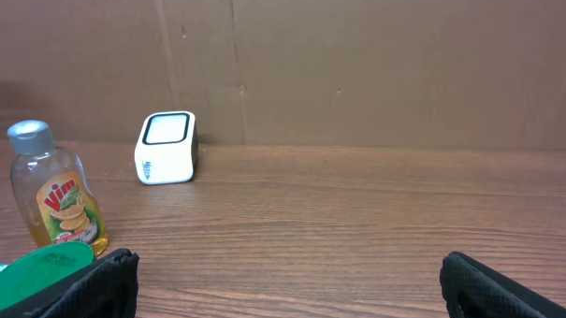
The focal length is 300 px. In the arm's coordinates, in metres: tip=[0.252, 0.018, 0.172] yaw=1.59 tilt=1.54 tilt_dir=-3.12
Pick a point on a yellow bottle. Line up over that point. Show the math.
Yellow bottle: pixel (57, 203)
Spot straight below the gripper: below the image
Gap right in the image ≈ -0.248 m
Gap up in the image ≈ 0.181 m
Image right, in the arm's axes = (cos(yaw), sin(yaw)) = (cos(1.59), sin(1.59)) = (-0.019, 1.000)
Image up, in the arm's axes = (-sin(yaw), cos(yaw)) = (-1.000, -0.019)
Move = gap right × image right + gap up × image up = -0.248 × (-0.019, 1.000) + 0.181 × (-1.000, -0.019) = (-0.176, -0.251) m
Goal = tip + move = (0.252, 0.018) + (-0.176, -0.251) = (0.076, -0.233) m
Length of the move = √((-0.176)² + (-0.251)²) = 0.307 m
Lined up to begin with (within 0.02 m)? 0.307 ≥ 0.02, so no
